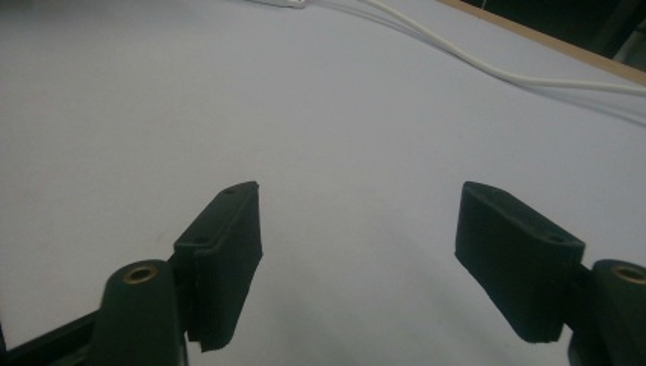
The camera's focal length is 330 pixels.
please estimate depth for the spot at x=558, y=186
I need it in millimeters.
about 218 millimetres
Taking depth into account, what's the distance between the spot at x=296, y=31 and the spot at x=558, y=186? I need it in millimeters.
about 278 millimetres
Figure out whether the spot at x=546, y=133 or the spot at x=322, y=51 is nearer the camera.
the spot at x=546, y=133
